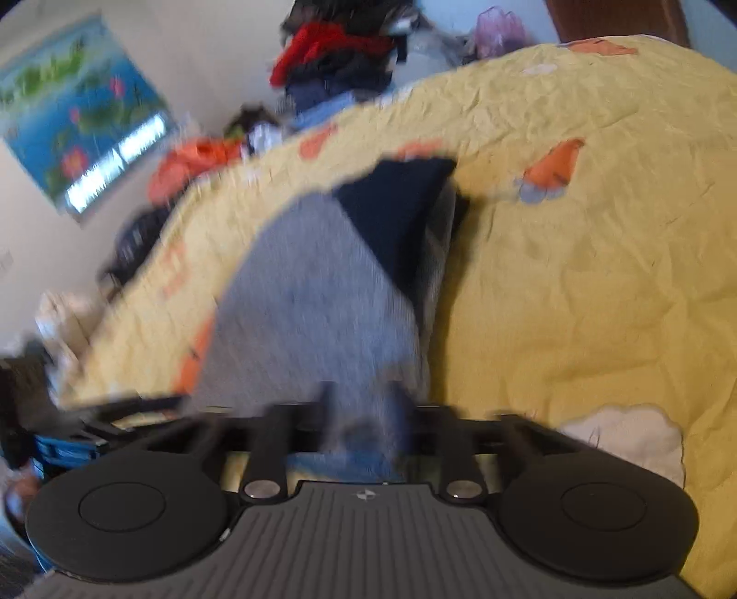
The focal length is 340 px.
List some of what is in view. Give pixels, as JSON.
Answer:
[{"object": "grey garment", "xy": [313, 295]}]

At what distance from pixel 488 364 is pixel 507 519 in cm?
12.5

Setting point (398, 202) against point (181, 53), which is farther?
point (181, 53)

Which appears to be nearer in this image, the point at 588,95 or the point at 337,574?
the point at 337,574

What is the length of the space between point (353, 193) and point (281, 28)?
2.052 meters

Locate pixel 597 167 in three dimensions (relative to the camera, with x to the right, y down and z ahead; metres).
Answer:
(0.179, -0.108, 0.203)

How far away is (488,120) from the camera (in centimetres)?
34.1

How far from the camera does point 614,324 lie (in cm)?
13.7

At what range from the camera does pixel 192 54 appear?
2046 mm

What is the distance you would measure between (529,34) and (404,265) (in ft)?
7.179

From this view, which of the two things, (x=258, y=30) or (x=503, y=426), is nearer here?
(x=503, y=426)

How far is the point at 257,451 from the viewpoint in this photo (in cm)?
6.9

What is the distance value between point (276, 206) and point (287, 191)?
3.8cm

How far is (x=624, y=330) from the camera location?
0.131 metres

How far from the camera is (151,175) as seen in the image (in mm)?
2016

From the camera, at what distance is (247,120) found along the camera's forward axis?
7.748ft

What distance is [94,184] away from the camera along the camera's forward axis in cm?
166.9

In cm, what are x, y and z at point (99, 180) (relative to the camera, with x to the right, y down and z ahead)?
(-181.4, -86.8, 169.7)
